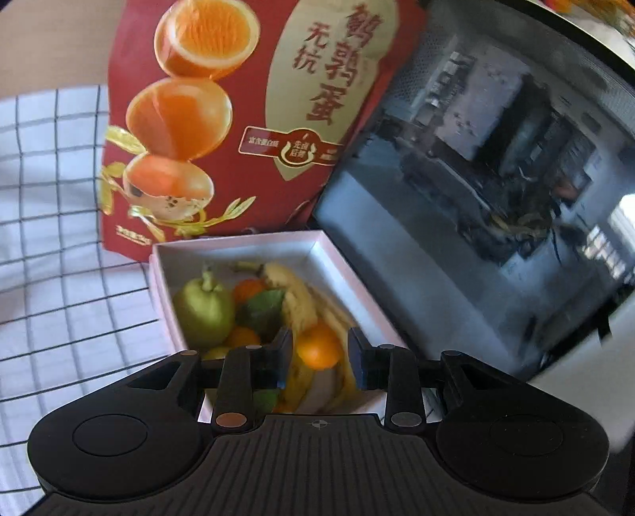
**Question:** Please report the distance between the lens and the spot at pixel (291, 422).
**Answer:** about 6.1 cm

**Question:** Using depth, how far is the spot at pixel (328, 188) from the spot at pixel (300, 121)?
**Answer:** about 15.7 cm

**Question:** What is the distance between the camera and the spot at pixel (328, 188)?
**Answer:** about 39.4 cm

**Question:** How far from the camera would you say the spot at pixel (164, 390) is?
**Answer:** about 6.7 cm

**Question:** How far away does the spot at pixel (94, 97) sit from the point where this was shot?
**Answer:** about 19.4 cm

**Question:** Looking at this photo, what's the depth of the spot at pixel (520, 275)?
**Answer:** about 35.8 cm

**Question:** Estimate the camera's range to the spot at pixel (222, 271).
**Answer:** about 28.5 cm

